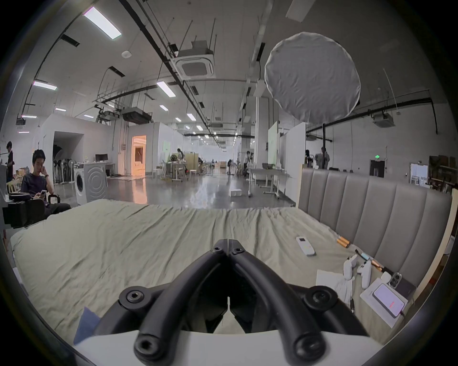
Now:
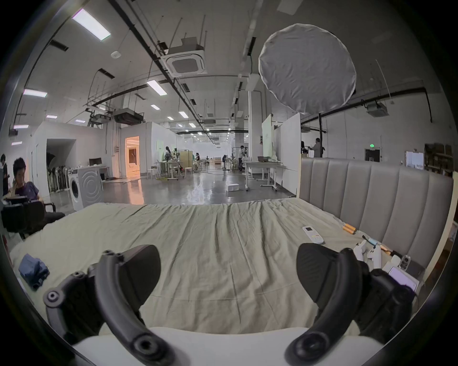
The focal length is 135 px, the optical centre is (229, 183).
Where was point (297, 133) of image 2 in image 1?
[302, 142]
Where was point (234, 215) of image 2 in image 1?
[232, 221]
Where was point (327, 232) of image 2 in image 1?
[320, 244]
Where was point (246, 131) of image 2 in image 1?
[253, 136]
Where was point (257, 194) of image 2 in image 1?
[258, 201]
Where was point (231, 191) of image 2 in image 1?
[233, 196]
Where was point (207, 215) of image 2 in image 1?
[206, 219]
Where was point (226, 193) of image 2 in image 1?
[228, 198]
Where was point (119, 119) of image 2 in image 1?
[127, 117]
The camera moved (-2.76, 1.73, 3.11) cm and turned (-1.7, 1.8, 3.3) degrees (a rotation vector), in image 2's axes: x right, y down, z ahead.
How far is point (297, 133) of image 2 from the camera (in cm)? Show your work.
Same point in image 1: (302, 142)
Lens distortion: too large to triangulate
Depth ≈ 243.9 cm
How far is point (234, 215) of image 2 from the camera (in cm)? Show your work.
Same point in image 1: (232, 221)
Lens distortion: small
Without the rotation = (232, 221) rotated by (1.7, -1.8, -3.3) degrees = (230, 217)
Parallax in x = 230 − 234 = -4 px, too small to triangulate
Depth ≈ 79.9 cm
